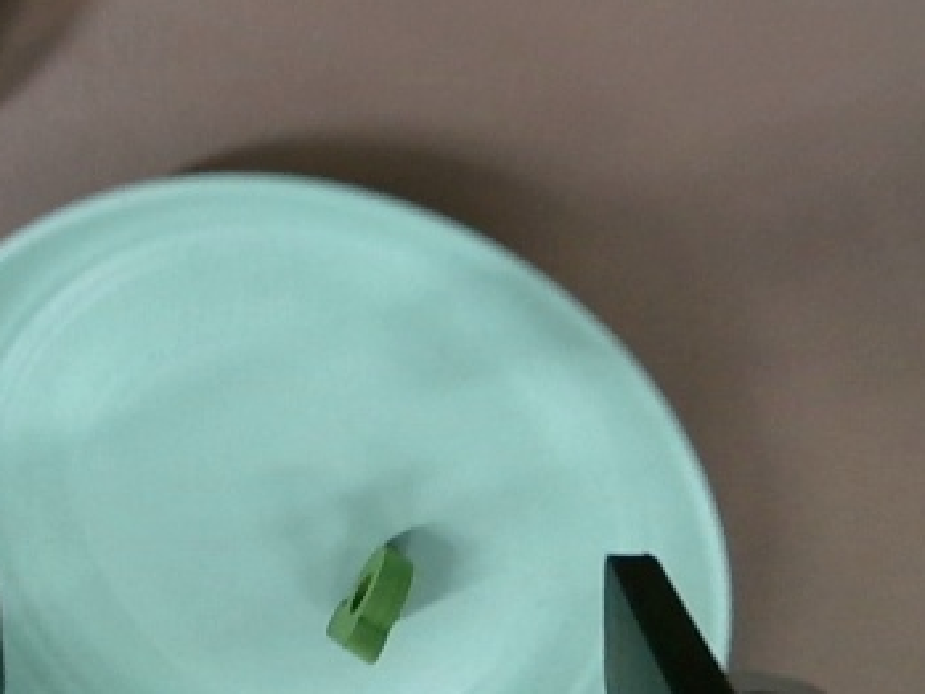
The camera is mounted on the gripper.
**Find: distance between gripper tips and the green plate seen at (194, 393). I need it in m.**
I estimate 0.086 m.

